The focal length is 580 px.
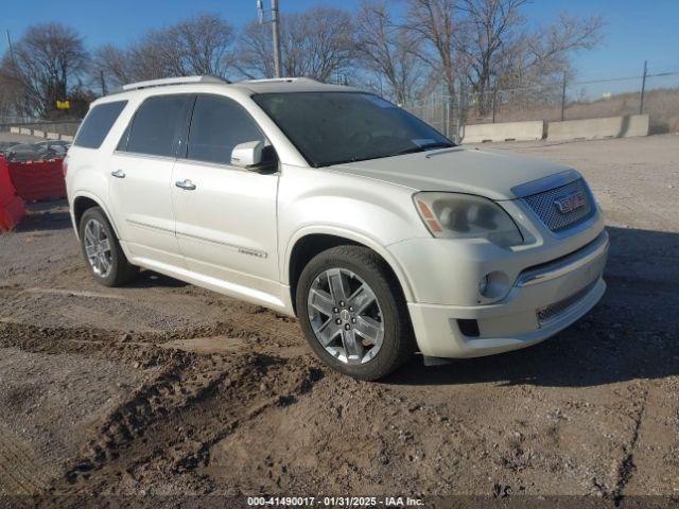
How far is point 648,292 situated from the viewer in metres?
4.66

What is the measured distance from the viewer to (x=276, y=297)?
393cm

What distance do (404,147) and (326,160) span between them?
0.74 metres

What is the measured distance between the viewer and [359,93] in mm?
4902

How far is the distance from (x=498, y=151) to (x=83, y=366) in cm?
335

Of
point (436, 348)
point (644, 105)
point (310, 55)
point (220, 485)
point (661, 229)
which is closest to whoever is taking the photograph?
point (220, 485)

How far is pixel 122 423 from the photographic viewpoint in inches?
125

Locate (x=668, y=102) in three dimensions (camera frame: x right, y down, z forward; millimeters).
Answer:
(13133, -6069, 23297)

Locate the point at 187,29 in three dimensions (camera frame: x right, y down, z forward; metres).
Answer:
(-14.34, -21.23, 55.03)

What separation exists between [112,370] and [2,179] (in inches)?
263

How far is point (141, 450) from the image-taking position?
2957 millimetres

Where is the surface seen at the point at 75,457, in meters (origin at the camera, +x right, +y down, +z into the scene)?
(-1.31, 1.01, 2.91)

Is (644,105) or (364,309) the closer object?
(364,309)

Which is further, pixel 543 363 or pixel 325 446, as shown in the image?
pixel 543 363

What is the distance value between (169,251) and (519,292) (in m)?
2.85

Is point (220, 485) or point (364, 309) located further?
point (364, 309)

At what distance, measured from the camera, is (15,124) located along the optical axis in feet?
170

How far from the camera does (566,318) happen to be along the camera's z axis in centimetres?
332

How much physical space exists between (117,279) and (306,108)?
2.65 m

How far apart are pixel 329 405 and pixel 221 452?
66 cm

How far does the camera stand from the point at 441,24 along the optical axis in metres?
37.2

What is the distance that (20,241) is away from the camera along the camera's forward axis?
8.25 meters

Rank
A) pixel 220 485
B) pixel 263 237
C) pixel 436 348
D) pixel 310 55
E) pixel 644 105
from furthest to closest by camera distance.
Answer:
pixel 310 55, pixel 644 105, pixel 263 237, pixel 436 348, pixel 220 485
